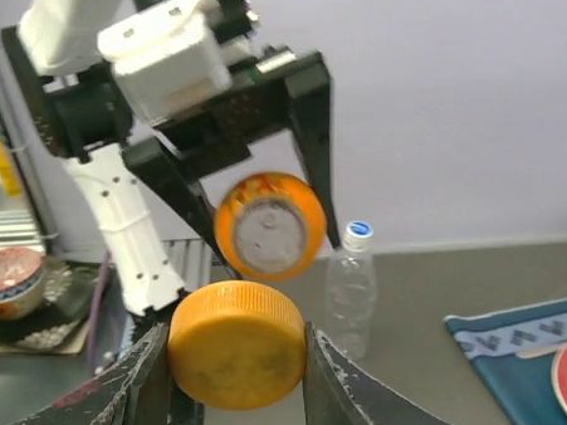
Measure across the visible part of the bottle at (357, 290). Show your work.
Physical size ≈ 6.4 cm
Opposite edges: (326, 290), (376, 290)
Size in the image = 376 - 326 = 50 px
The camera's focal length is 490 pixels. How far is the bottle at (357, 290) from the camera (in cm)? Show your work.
Depth = focal length * physical size / size in the image = 490 * 6.4 / 50 = 62.7 cm
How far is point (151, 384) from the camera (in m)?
0.11
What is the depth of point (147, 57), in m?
0.18
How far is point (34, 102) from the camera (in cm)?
47.7
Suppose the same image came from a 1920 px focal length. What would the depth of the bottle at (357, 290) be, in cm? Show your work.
Depth = focal length * physical size / size in the image = 1920 * 6.4 / 50 = 245.8 cm
